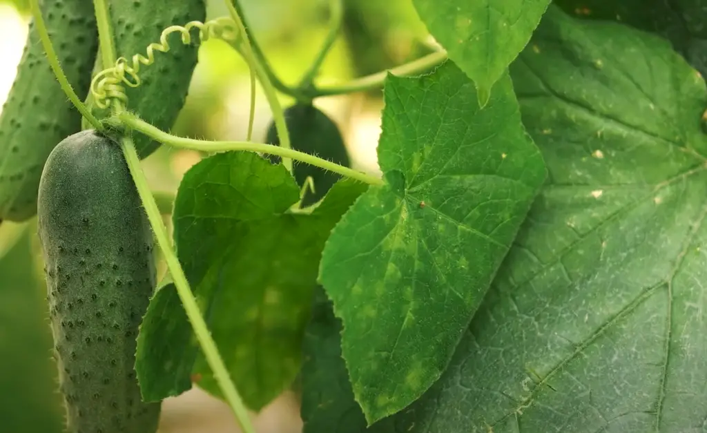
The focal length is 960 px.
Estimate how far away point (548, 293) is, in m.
0.339
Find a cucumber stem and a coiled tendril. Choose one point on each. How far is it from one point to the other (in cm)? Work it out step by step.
Cucumber stem: pixel (242, 146), depth ≈ 30.2 cm
Coiled tendril: pixel (131, 69), depth ≈ 31.8 cm
Difference in the image plane ≈ 4.7 cm
Depth difference = 31.8 - 30.2 = 1.6 cm
Total distance = √(difference in the image plane² + depth difference²) = √(4.7² + 1.6²) = 5.0 cm
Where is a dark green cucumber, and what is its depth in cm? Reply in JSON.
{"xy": [312, 143], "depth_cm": 41.1}
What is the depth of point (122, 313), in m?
0.314
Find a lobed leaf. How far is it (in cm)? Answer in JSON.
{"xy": [427, 231], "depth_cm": 30.5}
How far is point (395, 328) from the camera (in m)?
0.303
